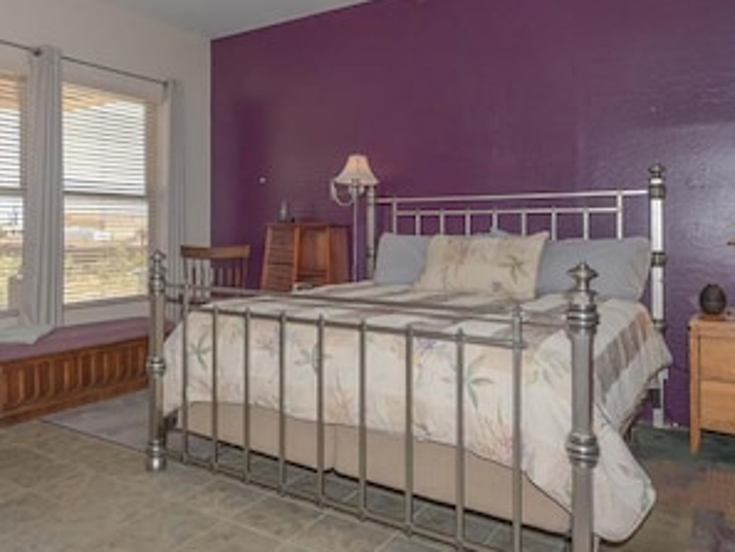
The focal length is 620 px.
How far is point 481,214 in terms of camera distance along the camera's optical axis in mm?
4451

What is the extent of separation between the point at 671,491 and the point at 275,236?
3044 millimetres

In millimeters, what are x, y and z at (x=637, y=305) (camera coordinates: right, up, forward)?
(1342, -128, 3487)

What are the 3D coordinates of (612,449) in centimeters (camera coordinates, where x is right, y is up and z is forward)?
(72, -51, 210)

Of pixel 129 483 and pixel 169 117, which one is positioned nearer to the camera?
pixel 129 483

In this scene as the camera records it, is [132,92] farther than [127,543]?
Yes

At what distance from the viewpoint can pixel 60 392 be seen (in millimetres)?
3755

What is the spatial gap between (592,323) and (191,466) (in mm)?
1949

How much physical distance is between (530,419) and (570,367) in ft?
0.68

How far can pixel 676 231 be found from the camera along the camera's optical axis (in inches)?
153

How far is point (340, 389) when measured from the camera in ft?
8.04

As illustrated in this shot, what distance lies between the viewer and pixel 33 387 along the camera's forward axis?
358 cm

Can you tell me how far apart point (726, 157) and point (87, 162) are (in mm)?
4201

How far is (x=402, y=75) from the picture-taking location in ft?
15.2

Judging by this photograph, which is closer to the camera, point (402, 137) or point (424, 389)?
point (424, 389)

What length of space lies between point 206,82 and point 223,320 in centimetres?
359

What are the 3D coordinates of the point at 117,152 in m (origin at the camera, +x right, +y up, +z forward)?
(-2.06, 1.02, 4.79)

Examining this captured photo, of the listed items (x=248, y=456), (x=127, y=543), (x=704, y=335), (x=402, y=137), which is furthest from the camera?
(x=402, y=137)

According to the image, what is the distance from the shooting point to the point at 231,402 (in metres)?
2.73

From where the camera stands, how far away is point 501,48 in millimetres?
4270

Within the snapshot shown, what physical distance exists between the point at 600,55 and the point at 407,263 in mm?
1738

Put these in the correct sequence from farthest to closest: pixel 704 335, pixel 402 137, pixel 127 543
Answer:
pixel 402 137, pixel 704 335, pixel 127 543

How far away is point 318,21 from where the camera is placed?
498cm
